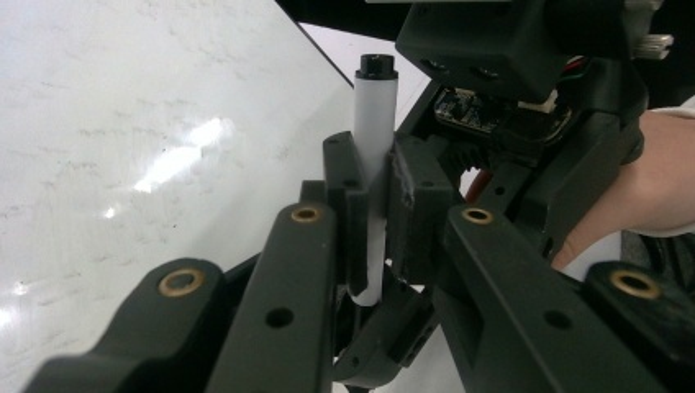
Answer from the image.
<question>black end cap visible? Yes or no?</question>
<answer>yes</answer>
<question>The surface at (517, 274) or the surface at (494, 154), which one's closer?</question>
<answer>the surface at (517, 274)</answer>
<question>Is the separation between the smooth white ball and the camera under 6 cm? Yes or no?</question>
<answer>There isn't a smooth white ball in this view.</answer>
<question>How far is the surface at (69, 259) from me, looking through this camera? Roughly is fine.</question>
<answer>16 cm</answer>
